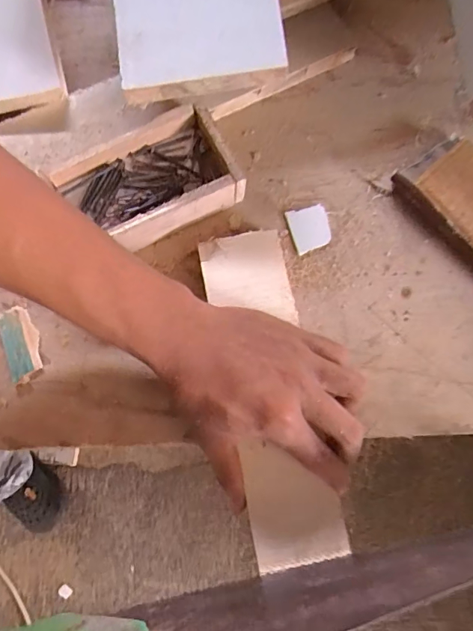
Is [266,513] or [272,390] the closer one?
[272,390]

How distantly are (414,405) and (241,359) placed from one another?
0.15 m

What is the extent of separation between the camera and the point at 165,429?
0.34 meters

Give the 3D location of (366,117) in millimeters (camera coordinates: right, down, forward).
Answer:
(115, -175, 394)

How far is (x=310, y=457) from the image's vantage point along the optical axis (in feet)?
0.96

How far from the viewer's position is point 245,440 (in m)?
0.32

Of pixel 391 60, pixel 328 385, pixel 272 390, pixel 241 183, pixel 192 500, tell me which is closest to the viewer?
pixel 272 390

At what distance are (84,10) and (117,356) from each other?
0.33 meters

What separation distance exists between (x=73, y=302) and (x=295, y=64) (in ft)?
0.93

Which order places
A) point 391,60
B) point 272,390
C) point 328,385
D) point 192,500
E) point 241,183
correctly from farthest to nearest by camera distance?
point 192,500, point 391,60, point 241,183, point 328,385, point 272,390

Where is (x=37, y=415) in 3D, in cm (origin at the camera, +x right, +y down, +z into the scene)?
(-15.2, 7.6, 33.6)

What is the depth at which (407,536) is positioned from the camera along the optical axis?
975 mm

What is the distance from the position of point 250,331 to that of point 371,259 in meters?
0.13

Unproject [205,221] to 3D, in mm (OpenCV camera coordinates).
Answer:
(-26, -80, 377)

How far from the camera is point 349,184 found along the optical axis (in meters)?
0.38

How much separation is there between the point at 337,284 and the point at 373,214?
70mm

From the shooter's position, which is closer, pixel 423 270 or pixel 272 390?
pixel 272 390

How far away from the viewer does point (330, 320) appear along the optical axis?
1.170 ft

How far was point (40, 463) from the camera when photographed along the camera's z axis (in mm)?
1022

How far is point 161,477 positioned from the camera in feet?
3.36

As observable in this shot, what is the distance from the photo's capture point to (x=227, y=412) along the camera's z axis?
0.921ft

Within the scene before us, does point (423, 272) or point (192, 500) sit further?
point (192, 500)

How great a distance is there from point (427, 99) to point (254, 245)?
0.694ft
